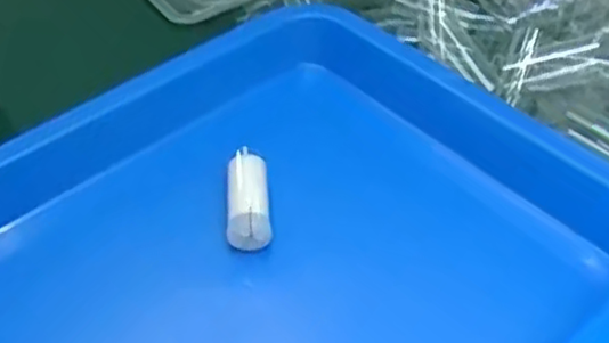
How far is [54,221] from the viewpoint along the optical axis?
389 mm

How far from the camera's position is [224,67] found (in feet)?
1.43

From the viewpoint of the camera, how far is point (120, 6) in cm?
60.9

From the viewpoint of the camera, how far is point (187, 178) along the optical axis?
1.404ft

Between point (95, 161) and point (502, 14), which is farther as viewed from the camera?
point (502, 14)

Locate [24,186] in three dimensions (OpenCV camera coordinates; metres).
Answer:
(-0.140, 0.007, 0.373)

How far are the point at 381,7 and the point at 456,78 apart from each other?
0.10m

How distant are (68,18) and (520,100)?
35.9cm

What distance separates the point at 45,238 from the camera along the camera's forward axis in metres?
0.39

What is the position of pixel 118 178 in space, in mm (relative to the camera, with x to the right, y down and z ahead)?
(-101, 4, 406)

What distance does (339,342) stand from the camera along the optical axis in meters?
0.46

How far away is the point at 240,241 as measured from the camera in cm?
36.3

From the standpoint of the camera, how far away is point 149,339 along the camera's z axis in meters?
0.44

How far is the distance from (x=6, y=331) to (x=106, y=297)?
2.28 inches

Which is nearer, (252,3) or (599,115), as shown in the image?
(599,115)

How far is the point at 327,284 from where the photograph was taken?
1.517ft

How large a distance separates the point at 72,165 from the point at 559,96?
0.26 meters

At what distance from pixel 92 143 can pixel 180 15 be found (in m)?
0.15

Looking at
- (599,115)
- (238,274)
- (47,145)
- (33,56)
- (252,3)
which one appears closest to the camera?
(47,145)

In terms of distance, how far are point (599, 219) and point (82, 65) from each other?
41.3 centimetres

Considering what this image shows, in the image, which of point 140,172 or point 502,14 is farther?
point 502,14

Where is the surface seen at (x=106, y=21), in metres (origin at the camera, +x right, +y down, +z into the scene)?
(-0.159, -0.121, 0.609)

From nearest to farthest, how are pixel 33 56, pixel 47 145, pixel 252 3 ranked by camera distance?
pixel 47 145 < pixel 252 3 < pixel 33 56
